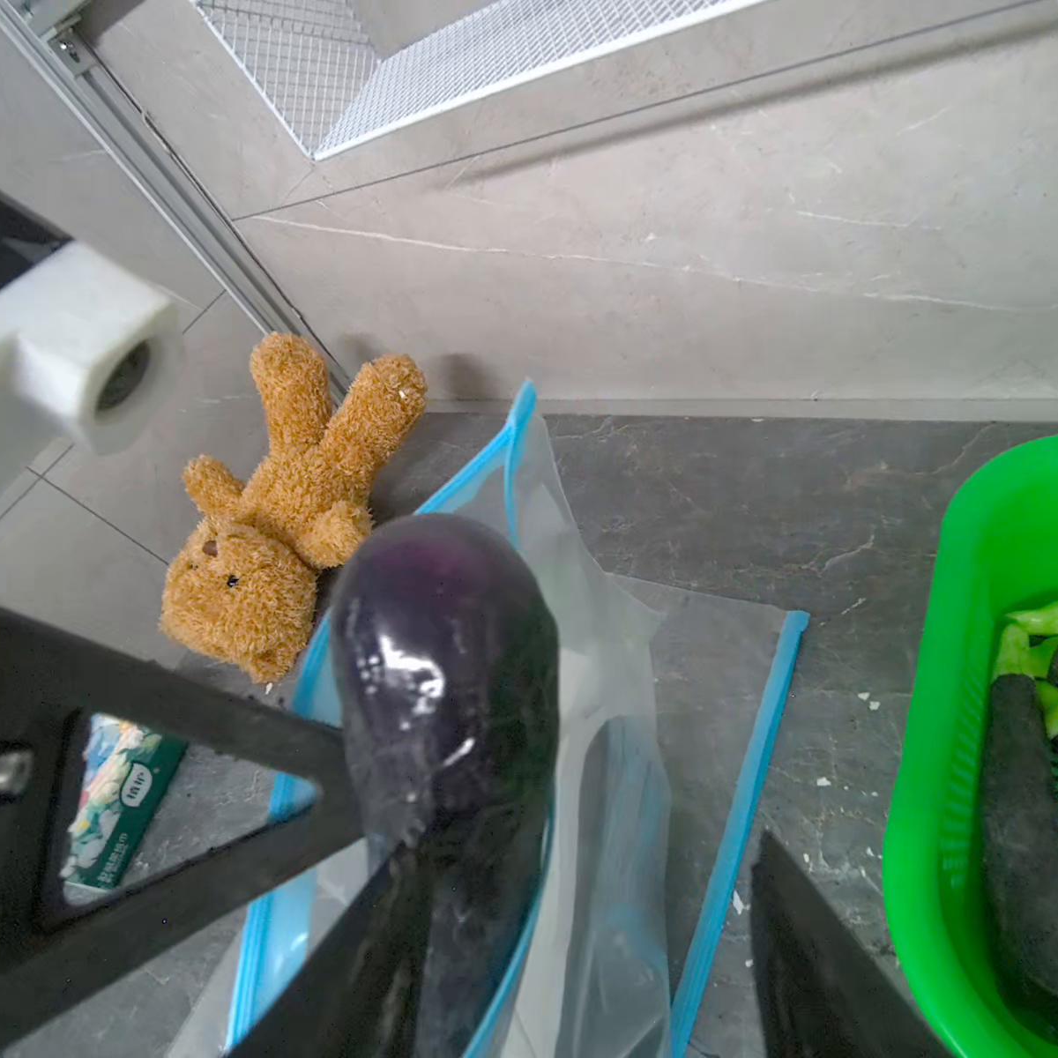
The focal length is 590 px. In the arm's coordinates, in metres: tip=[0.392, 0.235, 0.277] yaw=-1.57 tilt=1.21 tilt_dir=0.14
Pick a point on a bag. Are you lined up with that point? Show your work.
Bag: pixel (676, 663)
Spot straight below the gripper: (785, 1016)
Error right in the image ~ -0.037 m
Error up in the image ~ 0.177 m
Image right, in the arm's axes = (cos(yaw), sin(yaw)) = (cos(-1.57), sin(-1.57)) = (0.001, -1.000)
Image up, in the arm's axes = (-sin(yaw), cos(yaw)) = (1.000, 0.001)
Move = error right * image right + error up * image up = -0.037 * (0.001, -1.000) + 0.177 * (1.000, 0.001) = (0.177, 0.037) m
Goal = tip + move = (0.392, 0.235) + (0.177, 0.037) = (0.569, 0.272) m
Length of the move = sqrt(0.177**2 + 0.037**2) = 0.181 m
Lined up (within 0.02 m)? 0.181 >= 0.02, so no
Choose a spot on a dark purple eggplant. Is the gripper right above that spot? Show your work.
Dark purple eggplant: pixel (435, 802)
Spot straight below the gripper: (785, 1016)
Error right in the image ~ -0.022 m
Error up in the image ~ 0.007 m
Image right, in the arm's axes = (cos(yaw), sin(yaw)) = (cos(-1.57), sin(-1.57)) = (0.001, -1.000)
Image up, in the arm's axes = (-sin(yaw), cos(yaw)) = (1.000, 0.001)
Move = error right * image right + error up * image up = -0.022 * (0.001, -1.000) + 0.007 * (1.000, 0.001) = (0.007, 0.022) m
Goal = tip + move = (0.392, 0.235) + (0.007, 0.022) = (0.399, 0.257) m
Length of the move = sqrt(0.007**2 + 0.022**2) = 0.023 m
Lined up (within 0.02 m)? 0.023 >= 0.02, so no
